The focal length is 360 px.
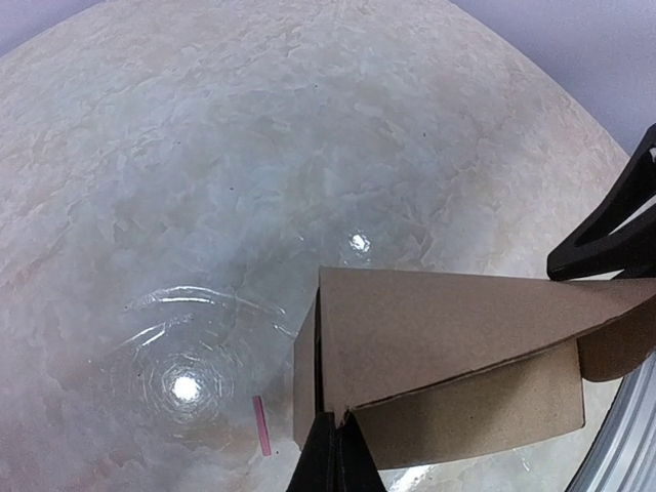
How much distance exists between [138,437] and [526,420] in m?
0.195

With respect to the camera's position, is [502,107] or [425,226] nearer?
[425,226]

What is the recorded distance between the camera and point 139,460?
0.529ft

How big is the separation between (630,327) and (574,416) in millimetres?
42

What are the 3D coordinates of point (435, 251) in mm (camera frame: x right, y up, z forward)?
(75, -3, 250)

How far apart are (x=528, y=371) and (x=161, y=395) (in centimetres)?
18.6

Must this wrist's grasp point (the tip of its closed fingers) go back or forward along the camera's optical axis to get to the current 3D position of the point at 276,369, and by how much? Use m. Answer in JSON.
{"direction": "forward", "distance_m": 0.105}

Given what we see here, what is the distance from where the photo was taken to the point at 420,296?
0.336 feet

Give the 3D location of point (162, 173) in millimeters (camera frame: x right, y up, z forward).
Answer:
(-120, 53, 240)

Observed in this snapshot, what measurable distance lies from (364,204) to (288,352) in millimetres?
116

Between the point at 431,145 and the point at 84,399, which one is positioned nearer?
the point at 84,399

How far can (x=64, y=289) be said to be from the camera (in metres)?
0.192

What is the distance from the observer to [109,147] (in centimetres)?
24.2

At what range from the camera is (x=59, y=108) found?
25.1cm

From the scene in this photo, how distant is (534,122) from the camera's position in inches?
13.59

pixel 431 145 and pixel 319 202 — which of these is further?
pixel 431 145

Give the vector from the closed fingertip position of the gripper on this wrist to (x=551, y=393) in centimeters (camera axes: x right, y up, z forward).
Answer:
(8.4, -0.5, 1.8)

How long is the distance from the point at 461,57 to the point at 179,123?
1.064ft

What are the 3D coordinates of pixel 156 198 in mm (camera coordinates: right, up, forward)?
(-120, 34, 231)

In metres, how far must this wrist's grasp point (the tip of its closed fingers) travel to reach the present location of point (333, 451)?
0.022

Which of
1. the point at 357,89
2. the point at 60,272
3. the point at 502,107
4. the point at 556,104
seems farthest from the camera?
the point at 556,104

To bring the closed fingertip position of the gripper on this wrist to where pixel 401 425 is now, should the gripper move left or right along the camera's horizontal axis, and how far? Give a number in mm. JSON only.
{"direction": "right", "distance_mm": 21}

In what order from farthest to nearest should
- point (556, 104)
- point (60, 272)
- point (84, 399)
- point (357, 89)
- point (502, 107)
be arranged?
point (556, 104), point (502, 107), point (357, 89), point (60, 272), point (84, 399)

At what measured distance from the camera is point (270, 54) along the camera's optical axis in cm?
31.3

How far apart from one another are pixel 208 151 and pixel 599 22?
550 mm

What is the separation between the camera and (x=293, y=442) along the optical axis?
18.3 centimetres

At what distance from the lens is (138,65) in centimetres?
28.5
